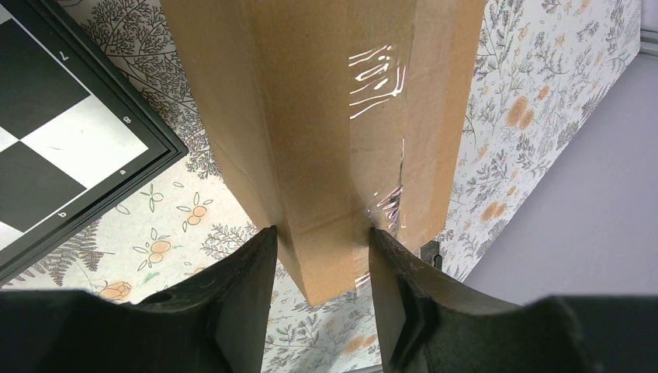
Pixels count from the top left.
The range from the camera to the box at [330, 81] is 9 cm.
